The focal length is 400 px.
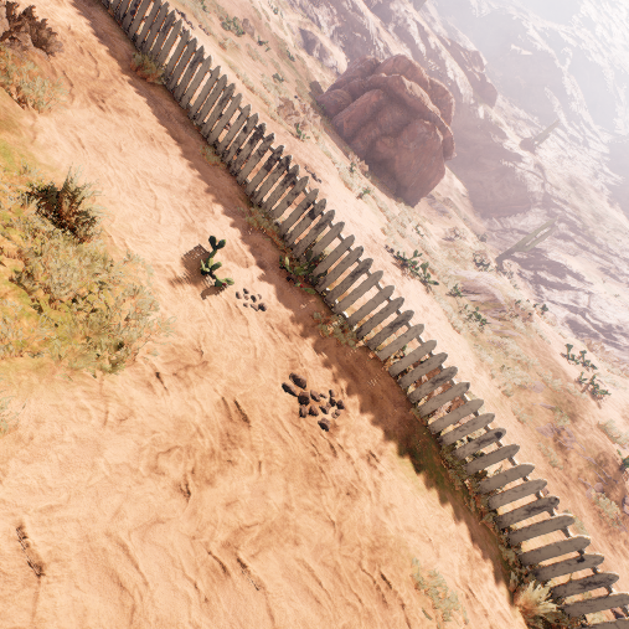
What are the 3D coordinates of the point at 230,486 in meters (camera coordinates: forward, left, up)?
(2.99, 0.67, -1.37)

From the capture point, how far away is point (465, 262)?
2181 cm

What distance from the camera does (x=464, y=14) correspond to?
252 feet

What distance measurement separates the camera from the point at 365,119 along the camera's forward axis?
21.9m

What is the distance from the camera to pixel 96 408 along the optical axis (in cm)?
265

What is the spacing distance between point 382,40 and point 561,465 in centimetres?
4576

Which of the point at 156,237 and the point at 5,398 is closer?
the point at 5,398

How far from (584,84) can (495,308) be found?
91708mm

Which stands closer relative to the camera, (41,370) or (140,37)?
(41,370)

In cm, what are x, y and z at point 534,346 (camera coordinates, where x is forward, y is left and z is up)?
(1349, -705, -112)

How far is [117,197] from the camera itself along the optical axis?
436 centimetres

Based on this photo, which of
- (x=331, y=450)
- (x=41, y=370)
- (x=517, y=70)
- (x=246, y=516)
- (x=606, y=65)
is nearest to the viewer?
(x=41, y=370)

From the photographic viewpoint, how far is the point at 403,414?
18.6 ft

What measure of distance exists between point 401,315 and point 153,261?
11.7 feet

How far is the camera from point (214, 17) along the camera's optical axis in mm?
16518

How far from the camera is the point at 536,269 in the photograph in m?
37.5

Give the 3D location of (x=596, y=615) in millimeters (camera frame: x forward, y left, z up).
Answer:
(5656, -3962, -4287)

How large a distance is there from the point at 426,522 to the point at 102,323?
3.90m

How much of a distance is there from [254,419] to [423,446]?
284 cm

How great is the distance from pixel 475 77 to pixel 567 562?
61068mm

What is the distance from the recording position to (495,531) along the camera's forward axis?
17.6 feet

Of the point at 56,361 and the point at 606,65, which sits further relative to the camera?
the point at 606,65

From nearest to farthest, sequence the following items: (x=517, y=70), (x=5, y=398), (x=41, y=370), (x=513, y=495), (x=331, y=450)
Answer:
(x=5, y=398), (x=41, y=370), (x=331, y=450), (x=513, y=495), (x=517, y=70)
